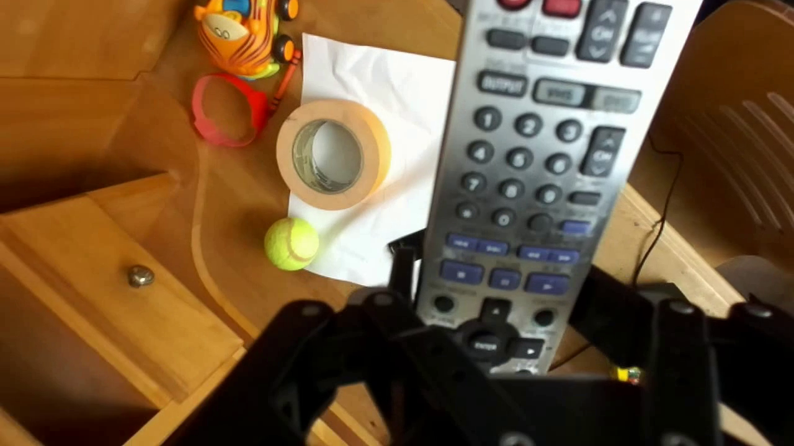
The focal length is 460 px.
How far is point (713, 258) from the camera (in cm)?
75.2
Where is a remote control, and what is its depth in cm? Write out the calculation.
Position in the image: (514, 179)
Endpoints: (445, 124), (618, 196)
Apparent span = √((618 - 445)² + (196 - 124)²) = 187 px
True span ≈ 5.0 cm
Distance = focal length · true span / apparent span = 460 · 5.0 / 187 = 12.3 cm
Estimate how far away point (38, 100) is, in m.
0.451
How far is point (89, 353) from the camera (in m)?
0.348
